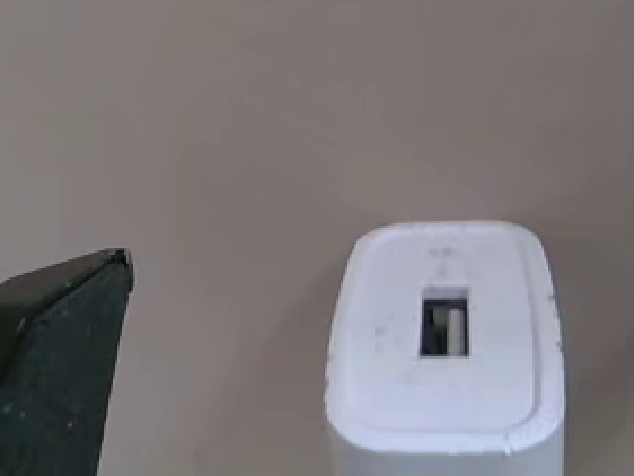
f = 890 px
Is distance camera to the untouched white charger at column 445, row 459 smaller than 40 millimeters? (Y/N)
N
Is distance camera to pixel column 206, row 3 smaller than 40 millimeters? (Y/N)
N
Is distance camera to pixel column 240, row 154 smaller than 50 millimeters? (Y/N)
N
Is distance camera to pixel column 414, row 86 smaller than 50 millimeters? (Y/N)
N
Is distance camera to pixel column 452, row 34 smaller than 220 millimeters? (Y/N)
Y
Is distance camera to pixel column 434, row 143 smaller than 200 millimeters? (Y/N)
Y
